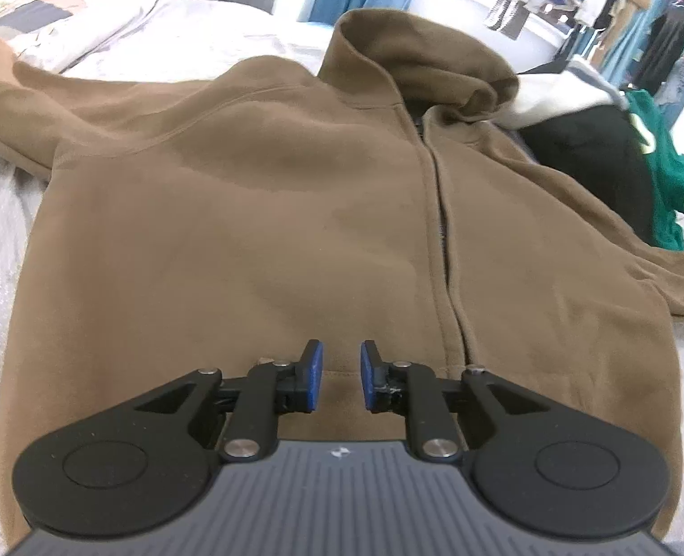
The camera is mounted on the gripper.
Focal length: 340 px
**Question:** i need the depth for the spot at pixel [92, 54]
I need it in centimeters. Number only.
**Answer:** 40.7

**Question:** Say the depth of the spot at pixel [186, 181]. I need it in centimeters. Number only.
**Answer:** 22.3

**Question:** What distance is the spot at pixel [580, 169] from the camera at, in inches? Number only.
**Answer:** 18.4

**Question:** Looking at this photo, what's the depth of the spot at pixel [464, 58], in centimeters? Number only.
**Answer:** 39.2

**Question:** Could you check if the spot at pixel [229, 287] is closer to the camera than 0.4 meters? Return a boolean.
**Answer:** True

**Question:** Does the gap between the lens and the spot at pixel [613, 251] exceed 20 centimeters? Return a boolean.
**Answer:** True

